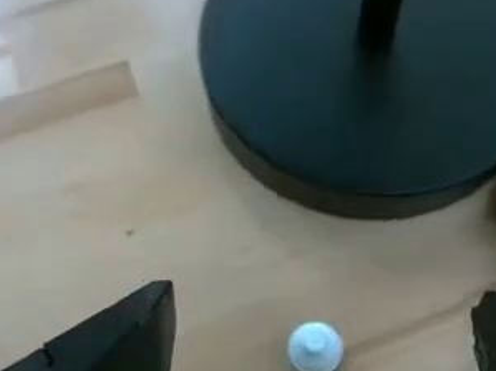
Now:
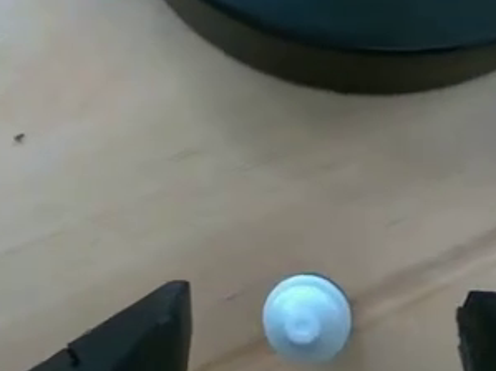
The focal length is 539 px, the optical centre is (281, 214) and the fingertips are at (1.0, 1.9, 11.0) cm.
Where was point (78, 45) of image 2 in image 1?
[172, 177]
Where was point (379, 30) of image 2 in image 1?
[366, 180]
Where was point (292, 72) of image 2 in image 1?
[311, 202]
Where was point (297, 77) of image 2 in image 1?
[314, 205]
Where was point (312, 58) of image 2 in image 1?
[325, 194]
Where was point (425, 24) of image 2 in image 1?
[394, 178]
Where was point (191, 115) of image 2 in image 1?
[245, 225]
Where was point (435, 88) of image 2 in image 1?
[402, 218]
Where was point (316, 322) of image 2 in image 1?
[324, 342]
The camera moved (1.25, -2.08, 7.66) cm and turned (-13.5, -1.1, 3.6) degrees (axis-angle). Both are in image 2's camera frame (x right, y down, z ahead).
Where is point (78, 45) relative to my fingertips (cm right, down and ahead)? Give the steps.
Match in image 1: (172, 177)
Lens distortion: small
Without the rotation = (172, 177) rotated by (13.5, 1.1, -3.6) degrees = (172, 52)
Disparity in x = 172 − 78 = 94 px
Pixels from centre = 172 − 281 = -109 px
Depth = (focal length × move right − pixels from centre × move ahead) ÷ disparity = (539 × 1.25 − (-109) × 7.66) ÷ 94 = (673.75 − (-834.94)) ÷ 94 = 1508.69 ÷ 94 = 16.0 cm
Right of the camera = (x − centre x) × depth ÷ focal length = (78 − 281) × 16.0 ÷ 539 = -6.0 cm
Down from the camera = (y − centre y) × depth ÷ focal length = (45 − 214) × 16.0 ÷ 539 = -5.0 cm
Offset = (right, down, depth) − fingertips = (-6.0, -5.0, 16.0) − (1.0, 1.9, 11.0) = (-7.0, -6.9, 5.0) cm
Would the fingertips close on that exact spot? no
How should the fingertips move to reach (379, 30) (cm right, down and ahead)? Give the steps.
Match in image 1: (366, 180)
Lens distortion: small, but the shift is too small to rely on once the turn is undone
Depth by eye ≈ 12.8 cm
Right of the camera = (x − centre x) × depth ÷ focal length = (379 − 281) × 12.8 ÷ 539 = 2.3 cm
Down from the camera = (y − centre y) × depth ÷ focal length = (30 − 214) × 12.8 ÷ 539 = -4.4 cm
Offset = (right, down, depth) − fingertips = (2.3, -4.4, 12.8) − (1.0, 1.9, 11.0) = (1.3, -6.3, 1.8) cm
Would the fingertips close on that exact spot? no
